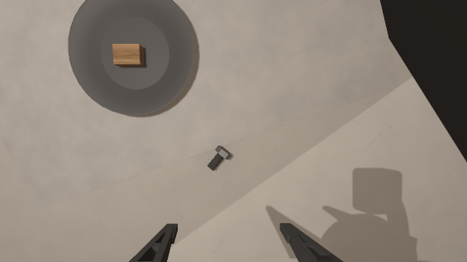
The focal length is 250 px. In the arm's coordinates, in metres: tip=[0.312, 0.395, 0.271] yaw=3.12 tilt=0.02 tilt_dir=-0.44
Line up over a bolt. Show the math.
Bolt: pixel (219, 157)
Where the gripper would land: (221, 153)
Error right in the image ~ -0.003 m
Error up in the image ~ -0.008 m
Image right, in the arm's axes = (cos(yaw), sin(yaw)) = (cos(3.12), sin(3.12)) = (-1.000, 0.022)
Image up, in the arm's axes = (-sin(yaw), cos(yaw)) = (-0.022, -1.000)
Move = error right * image right + error up * image up = -0.003 * (-1.000, 0.022) + (-0.008) * (-0.022, -1.000) = (0.003, 0.008) m
Goal = tip + move = (0.312, 0.395) + (0.003, 0.008) = (0.315, 0.403) m
Distance to move = sqrt(0.003**2 + 0.008**2) = 0.009 m
Lined up already (within 0.02 m)? 0.009 < 0.02, so yes
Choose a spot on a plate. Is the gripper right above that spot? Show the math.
Plate: pixel (131, 26)
Where the gripper would land: (221, 153)
Error right in the image ~ -0.145 m
Error up in the image ~ 0.206 m
Image right, in the arm's axes = (cos(yaw), sin(yaw)) = (cos(3.12), sin(3.12)) = (-1.000, 0.022)
Image up, in the arm's axes = (-sin(yaw), cos(yaw)) = (-0.022, -1.000)
Move = error right * image right + error up * image up = -0.145 * (-1.000, 0.022) + 0.206 * (-0.022, -1.000) = (0.140, -0.209) m
Goal = tip + move = (0.312, 0.395) + (0.140, -0.209) = (0.452, 0.186) m
Distance to move = sqrt(0.140**2 + (-0.209)**2) = 0.252 m
Lined up (within 0.02 m)? 0.252 >= 0.02, so no
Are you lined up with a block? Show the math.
Block: pixel (128, 54)
Where the gripper would land: (221, 153)
Error right in the image ~ -0.146 m
Error up in the image ~ 0.158 m
Image right, in the arm's axes = (cos(yaw), sin(yaw)) = (cos(3.12), sin(3.12)) = (-1.000, 0.022)
Image up, in the arm's axes = (-sin(yaw), cos(yaw)) = (-0.022, -1.000)
Move = error right * image right + error up * image up = -0.146 * (-1.000, 0.022) + 0.158 * (-0.022, -1.000) = (0.143, -0.161) m
Goal = tip + move = (0.312, 0.395) + (0.143, -0.161) = (0.455, 0.234) m
Distance to move = sqrt(0.143**2 + (-0.161)**2) = 0.215 m
Lined up (within 0.02 m)? 0.215 >= 0.02, so no
